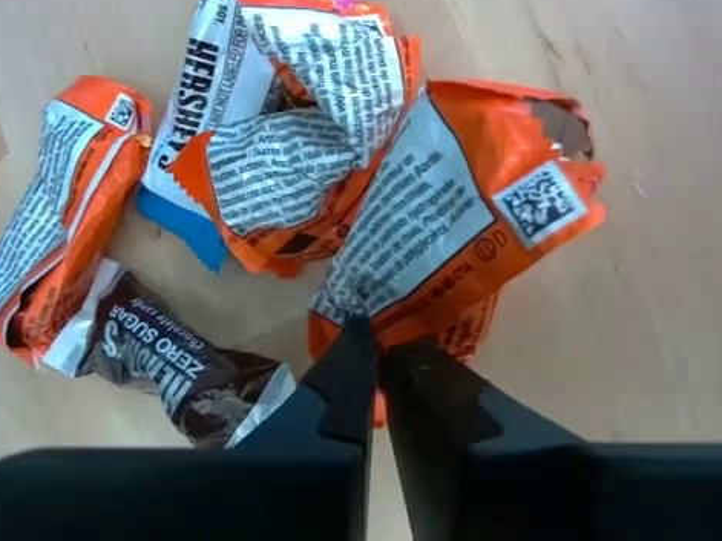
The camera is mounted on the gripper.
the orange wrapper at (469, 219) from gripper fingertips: 4.0 cm
